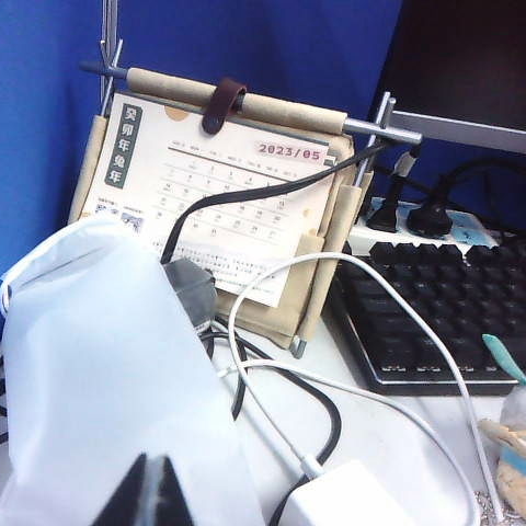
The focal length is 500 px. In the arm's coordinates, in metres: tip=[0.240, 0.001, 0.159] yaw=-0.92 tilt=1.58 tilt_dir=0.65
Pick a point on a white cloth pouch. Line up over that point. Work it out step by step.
White cloth pouch: pixel (106, 374)
Where the gripper would land: below the picture
Gap right in the picture ≈ -0.028 m
Gap up in the picture ≈ 0.113 m
Picture right, in the arm's axes = (cos(yaw), sin(yaw)) = (cos(-0.92), sin(-0.92)) = (0.606, -0.796)
Picture up, in the arm's axes = (-sin(yaw), cos(yaw)) = (0.796, 0.606)
Move = gap right × picture right + gap up × picture up = -0.028 × (0.606, -0.796) + 0.113 × (0.796, 0.606) = (0.073, 0.091) m
Target = tip + move = (0.240, 0.001) + (0.073, 0.091) = (0.313, 0.092) m
Length of the move = √(0.073² + 0.091²) = 0.117 m
Lined up to begin with (within 0.02 m)? 0.117 ≥ 0.02, so no
